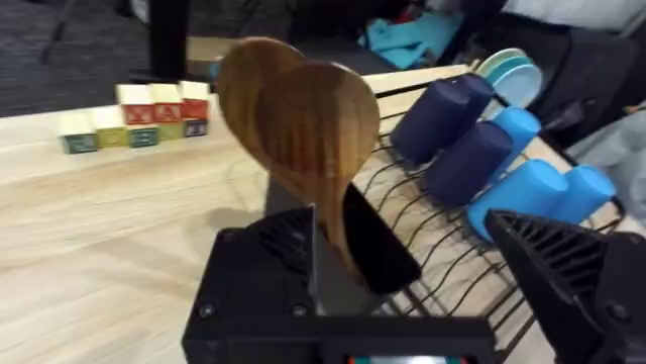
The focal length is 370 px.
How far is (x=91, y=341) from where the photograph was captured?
0.974ft

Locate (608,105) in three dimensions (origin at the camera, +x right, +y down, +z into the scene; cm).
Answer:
(102.4, -28.4, 130.6)

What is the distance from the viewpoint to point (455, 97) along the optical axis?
496 millimetres

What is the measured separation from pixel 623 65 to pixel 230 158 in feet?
5.12

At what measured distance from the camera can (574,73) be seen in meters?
1.32

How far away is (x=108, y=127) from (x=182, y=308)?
0.684ft

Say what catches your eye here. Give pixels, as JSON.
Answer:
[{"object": "rack", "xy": [424, 264]}, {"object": "spoon bowls", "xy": [314, 132]}]

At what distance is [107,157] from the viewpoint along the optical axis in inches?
15.92

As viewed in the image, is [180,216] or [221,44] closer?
[180,216]

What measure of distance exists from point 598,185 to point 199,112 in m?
0.51

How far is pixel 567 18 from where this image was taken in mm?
1630

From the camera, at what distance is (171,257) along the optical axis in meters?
0.36

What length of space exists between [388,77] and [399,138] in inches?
9.07

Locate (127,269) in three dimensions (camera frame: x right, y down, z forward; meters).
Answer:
(-0.178, 0.077, 0.340)

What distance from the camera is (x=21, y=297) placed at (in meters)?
0.30

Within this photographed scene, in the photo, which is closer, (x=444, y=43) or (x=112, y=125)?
(x=112, y=125)

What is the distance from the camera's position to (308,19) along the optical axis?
1673 mm
